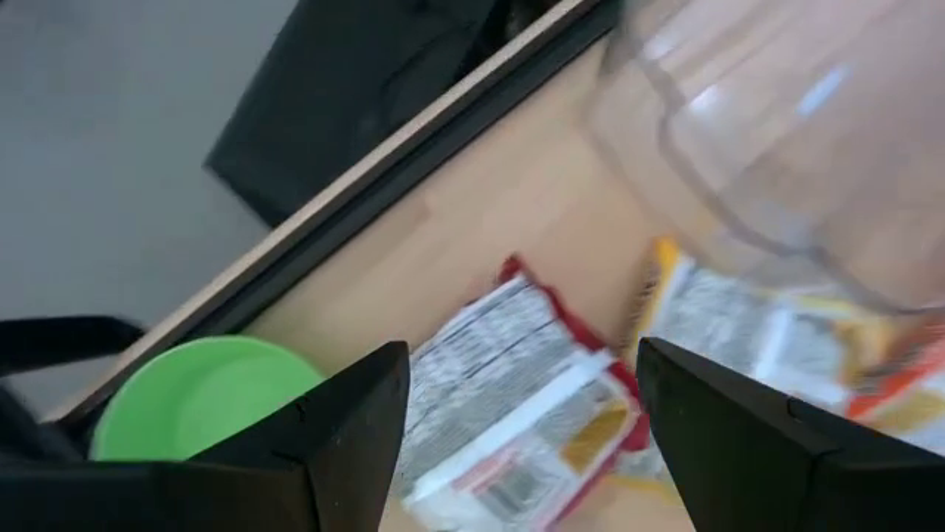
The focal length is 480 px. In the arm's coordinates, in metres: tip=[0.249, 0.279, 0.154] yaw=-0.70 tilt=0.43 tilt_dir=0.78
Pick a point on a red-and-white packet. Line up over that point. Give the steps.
Red-and-white packet: at (516, 392)
Going straight down, the gripper lands at: (491, 333)
Gap right in the picture: about 0.011 m
Gap up in the picture: about -0.026 m
Picture right, in the arm's axes = (cos(yaw), sin(yaw)) = (cos(-0.70), sin(-0.70)) = (0.765, -0.644)
Picture up, in the arm's axes = (-sin(yaw), cos(yaw)) = (0.644, 0.765)
Move = gap right * picture right + gap up * picture up = 0.011 * (0.765, -0.644) + (-0.026) * (0.644, 0.765) = (-0.008, -0.027) m
Target = tip + move = (0.249, 0.279) + (-0.008, -0.027) = (0.241, 0.252) m
Distance to move = sqrt((-0.008)^2 + (-0.027)^2) = 0.028 m
Lined up to begin with (within 0.02 m)? 0.028 >= 0.02, so no
